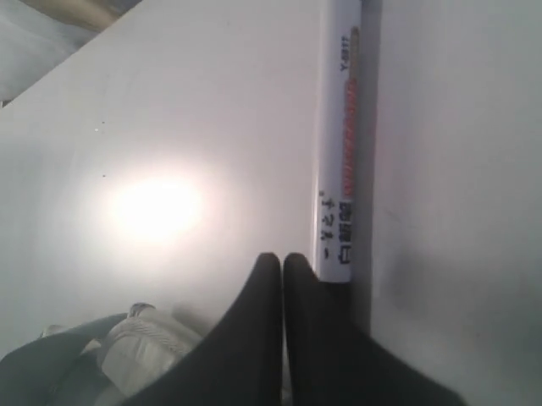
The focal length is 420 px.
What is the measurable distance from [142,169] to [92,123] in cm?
13.2

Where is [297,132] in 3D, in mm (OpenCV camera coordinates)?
(11, -21, 168)

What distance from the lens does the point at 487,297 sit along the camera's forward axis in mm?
106

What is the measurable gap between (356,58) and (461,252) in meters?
0.07

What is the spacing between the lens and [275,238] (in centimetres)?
16.9

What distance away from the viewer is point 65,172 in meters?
0.42

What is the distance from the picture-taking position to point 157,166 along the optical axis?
264mm

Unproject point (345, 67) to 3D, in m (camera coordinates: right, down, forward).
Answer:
(0.026, -0.040, 0.144)

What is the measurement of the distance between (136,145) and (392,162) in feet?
0.69

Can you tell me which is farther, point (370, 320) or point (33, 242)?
point (33, 242)

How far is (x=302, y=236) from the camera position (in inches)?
6.19

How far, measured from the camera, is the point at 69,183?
405mm

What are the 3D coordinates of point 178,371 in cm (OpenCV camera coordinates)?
(-1.4, 3.0, 6.6)

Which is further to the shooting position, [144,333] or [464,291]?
[144,333]

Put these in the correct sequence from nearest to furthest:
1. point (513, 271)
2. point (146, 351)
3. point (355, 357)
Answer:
1. point (355, 357)
2. point (513, 271)
3. point (146, 351)

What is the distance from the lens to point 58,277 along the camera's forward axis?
388mm

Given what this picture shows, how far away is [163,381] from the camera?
0.06 meters

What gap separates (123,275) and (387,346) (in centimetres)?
20.3

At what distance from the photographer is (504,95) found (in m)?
0.11

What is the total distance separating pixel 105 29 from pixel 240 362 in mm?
427

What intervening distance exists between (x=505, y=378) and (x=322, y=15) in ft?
0.41

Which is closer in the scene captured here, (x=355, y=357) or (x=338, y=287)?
(x=355, y=357)

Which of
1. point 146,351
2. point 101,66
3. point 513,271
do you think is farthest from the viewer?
point 101,66
